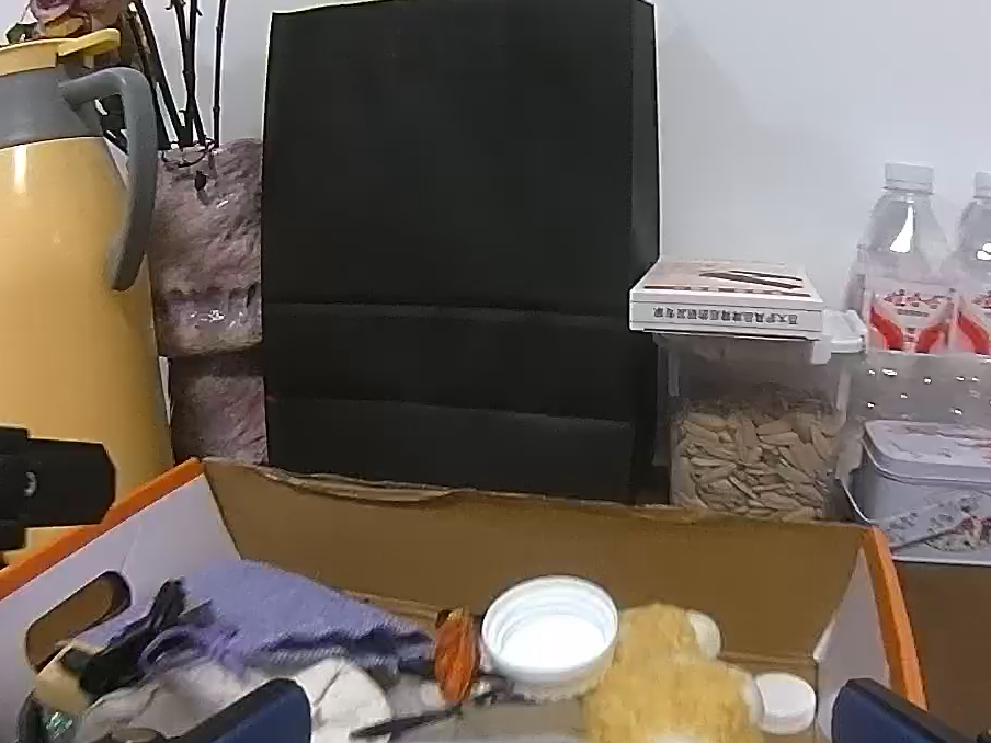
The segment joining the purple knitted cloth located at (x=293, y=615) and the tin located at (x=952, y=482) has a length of 35.6 centimeters.
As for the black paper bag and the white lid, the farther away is the black paper bag.
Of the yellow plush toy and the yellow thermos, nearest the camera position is the yellow plush toy.
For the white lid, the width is 4.1 centimeters.
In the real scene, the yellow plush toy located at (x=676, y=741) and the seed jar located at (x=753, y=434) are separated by 27.9 centimeters, point to point.
